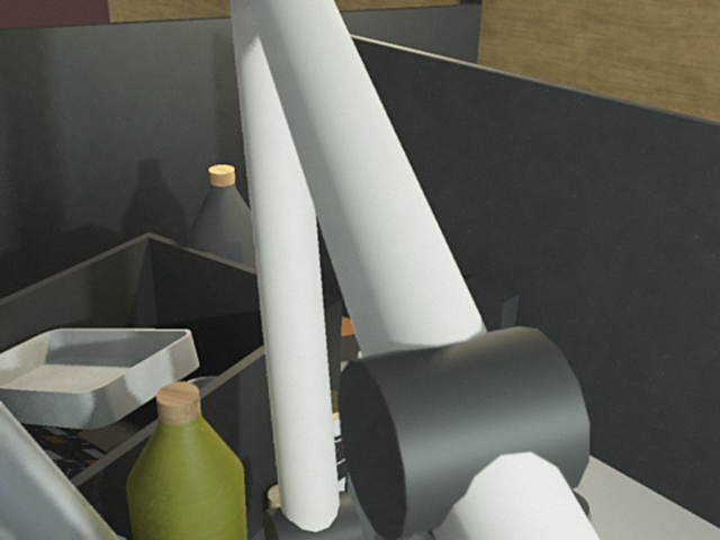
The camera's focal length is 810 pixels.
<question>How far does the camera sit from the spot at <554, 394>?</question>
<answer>It's roughly 25.4 cm from the lens.</answer>
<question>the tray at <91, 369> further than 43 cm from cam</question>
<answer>yes</answer>
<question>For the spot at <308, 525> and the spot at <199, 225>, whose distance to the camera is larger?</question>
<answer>The spot at <199, 225>.</answer>
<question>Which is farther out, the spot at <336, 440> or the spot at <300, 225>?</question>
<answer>the spot at <336, 440></answer>
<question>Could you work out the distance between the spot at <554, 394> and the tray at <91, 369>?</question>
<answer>About 69.2 cm apart.</answer>
